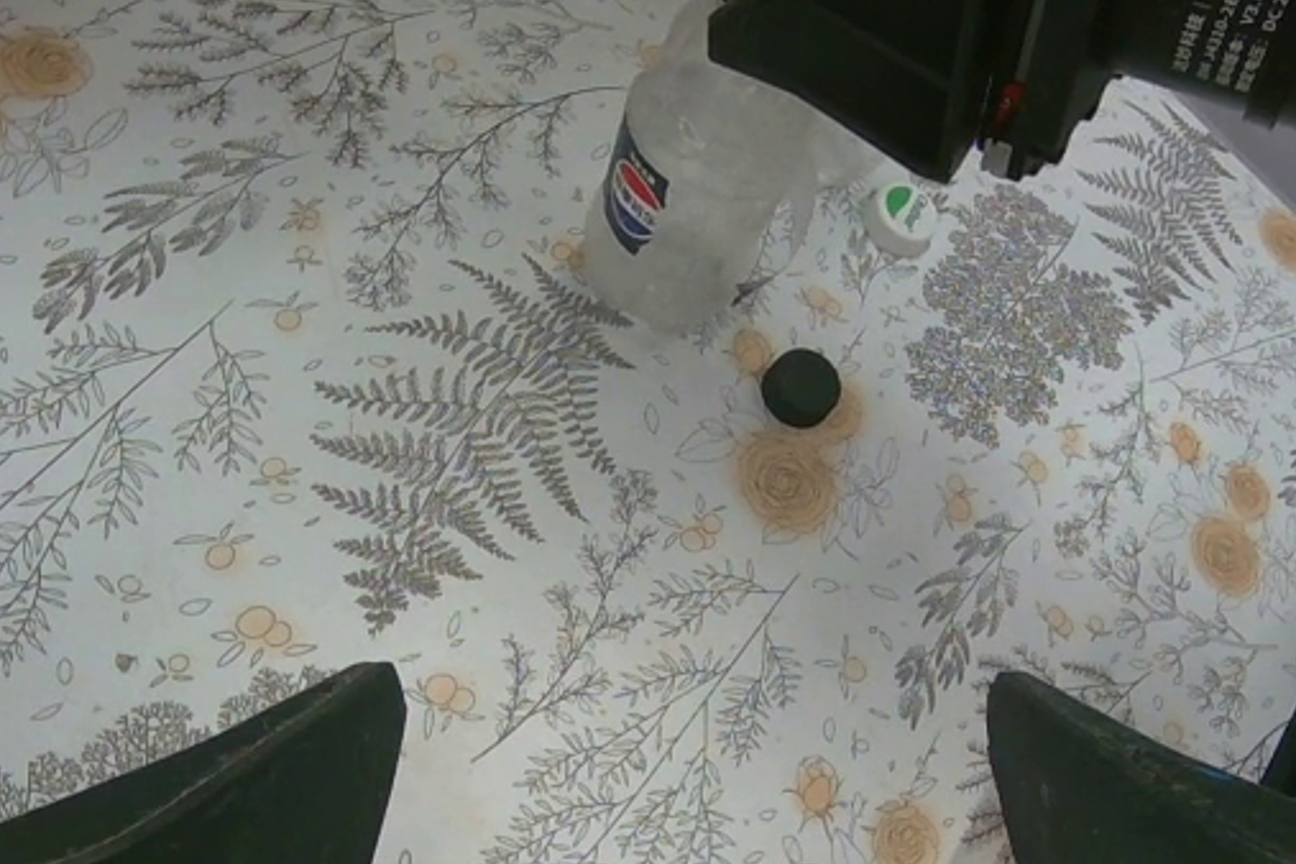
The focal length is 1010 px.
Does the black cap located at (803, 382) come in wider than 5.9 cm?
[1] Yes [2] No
2
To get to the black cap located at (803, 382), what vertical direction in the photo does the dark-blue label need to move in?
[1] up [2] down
2
